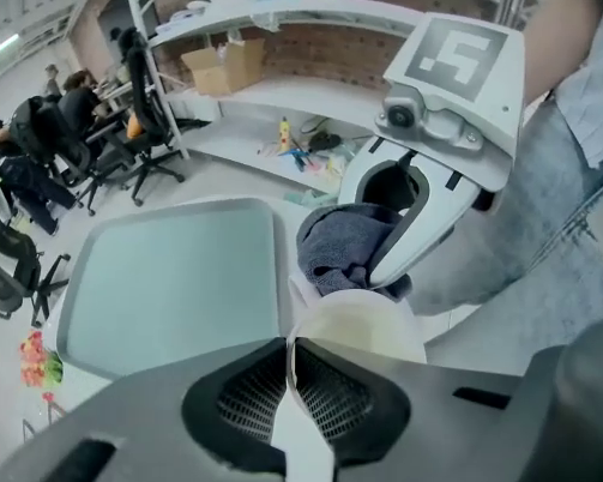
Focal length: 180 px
Input: If I'm looking through this camera, how far away is the point at <333, 211>?
Output: 134 mm
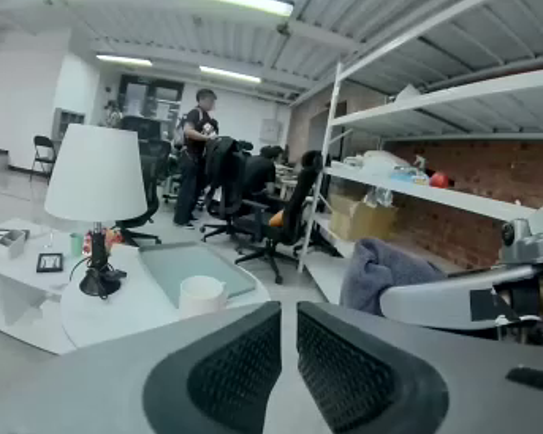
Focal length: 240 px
Input: If I'm looking through this camera, how far away is the point at <252, 45>?
Output: 3458 mm
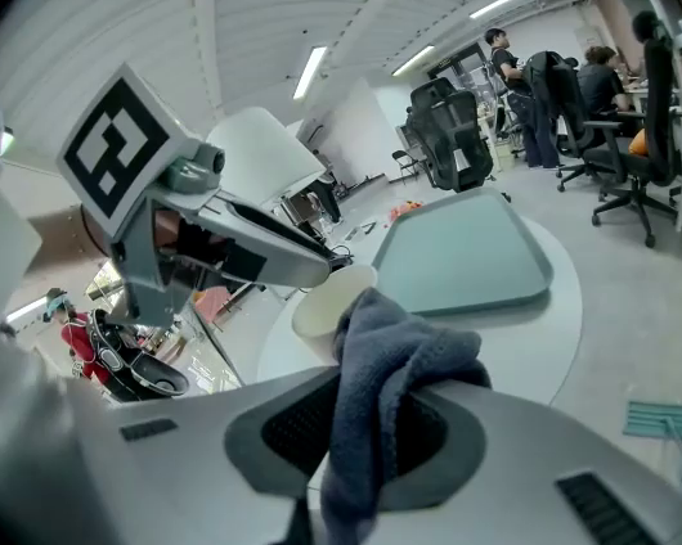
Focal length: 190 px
Input: If I'm looking through this camera, how far away is the point at <368, 175>?
Output: 4677 mm
